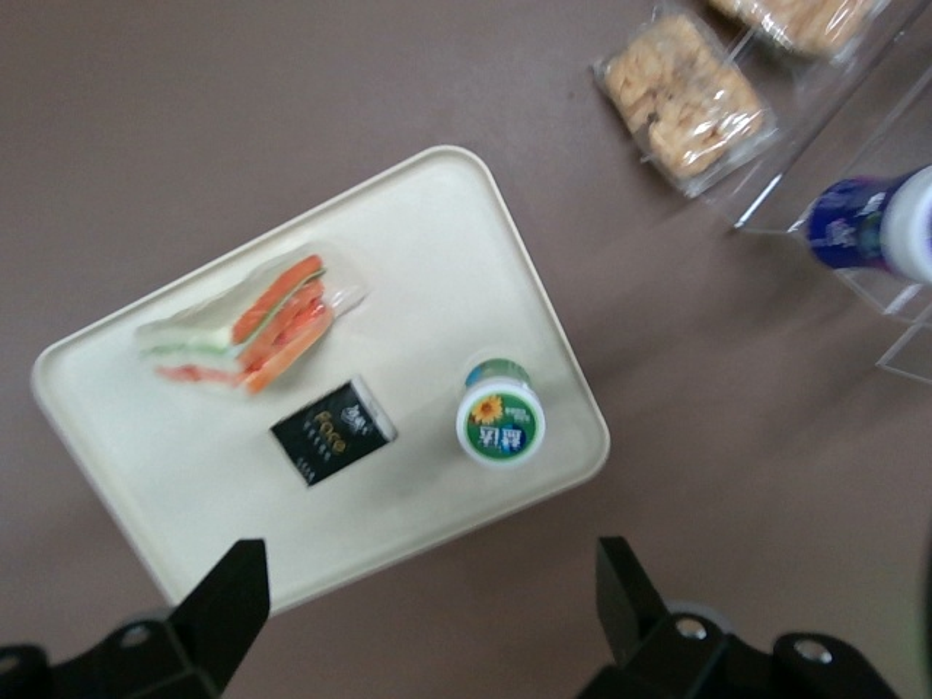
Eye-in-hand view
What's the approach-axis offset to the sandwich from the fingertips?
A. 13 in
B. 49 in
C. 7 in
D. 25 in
C. 7 in
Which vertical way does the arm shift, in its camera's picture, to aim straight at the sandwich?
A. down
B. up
B. up
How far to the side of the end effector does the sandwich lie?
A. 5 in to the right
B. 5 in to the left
B. 5 in to the left
